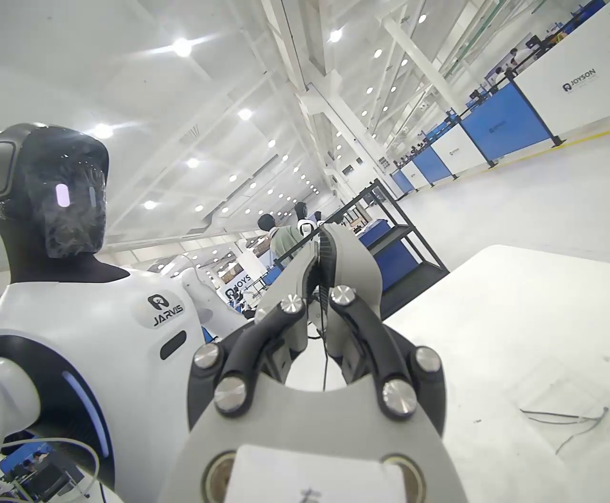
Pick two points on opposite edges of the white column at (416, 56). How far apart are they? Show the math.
Actual size ≈ 226.4 cm
Edge pixels: (385, 18), (462, 110)
Size in pixels = √((462 − 385)² + (110 − 18)²) = 120 px
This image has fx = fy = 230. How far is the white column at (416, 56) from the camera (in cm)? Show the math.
Depth = focal length × actual size / size in pixels = 230 × 226.4 / 120 = 433.9 cm
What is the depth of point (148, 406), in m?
0.31
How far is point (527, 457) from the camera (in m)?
0.26
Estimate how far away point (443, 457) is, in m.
0.05
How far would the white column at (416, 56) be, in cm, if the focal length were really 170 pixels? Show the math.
Depth = focal length × actual size / size in pixels = 170 × 226.4 / 120 = 320.7 cm
